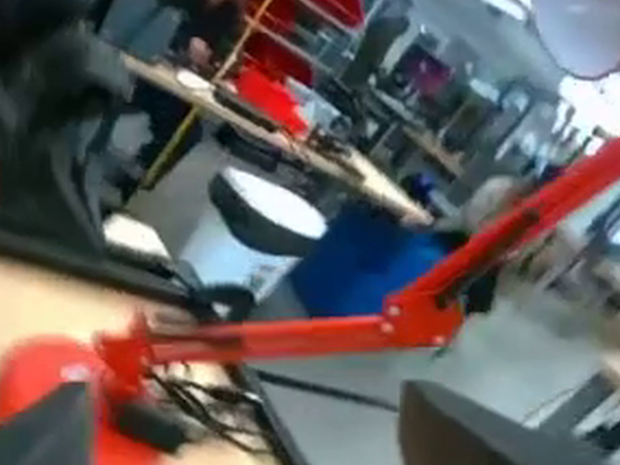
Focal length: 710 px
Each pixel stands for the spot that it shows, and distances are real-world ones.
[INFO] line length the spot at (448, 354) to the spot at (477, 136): 2.1 m
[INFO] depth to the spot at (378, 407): 3.1 m
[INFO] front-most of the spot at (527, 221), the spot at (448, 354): the spot at (527, 221)
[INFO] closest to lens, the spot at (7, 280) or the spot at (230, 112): the spot at (7, 280)
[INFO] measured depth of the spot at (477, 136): 5.7 m
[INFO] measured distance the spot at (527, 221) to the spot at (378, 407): 2.7 m
